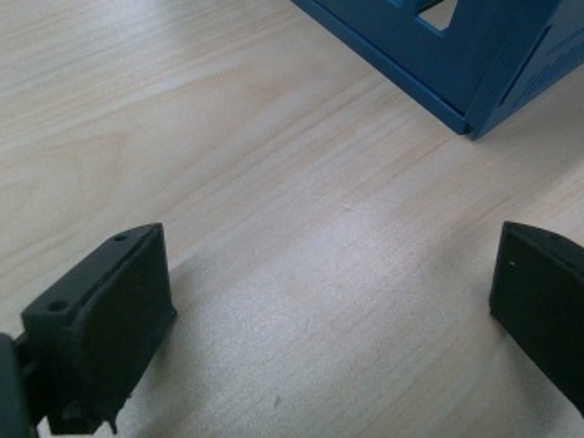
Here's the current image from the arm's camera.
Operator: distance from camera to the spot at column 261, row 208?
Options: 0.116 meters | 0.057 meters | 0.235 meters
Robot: 0.116 meters
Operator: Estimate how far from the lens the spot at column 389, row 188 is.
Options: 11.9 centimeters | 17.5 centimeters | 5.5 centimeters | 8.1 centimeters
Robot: 11.9 centimeters
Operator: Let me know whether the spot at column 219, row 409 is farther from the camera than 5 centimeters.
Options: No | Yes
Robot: Yes
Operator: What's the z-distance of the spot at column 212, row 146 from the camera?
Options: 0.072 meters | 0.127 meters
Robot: 0.127 meters
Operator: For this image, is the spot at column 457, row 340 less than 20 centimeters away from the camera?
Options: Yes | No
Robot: Yes
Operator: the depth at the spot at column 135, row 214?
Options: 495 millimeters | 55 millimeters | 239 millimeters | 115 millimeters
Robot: 115 millimeters
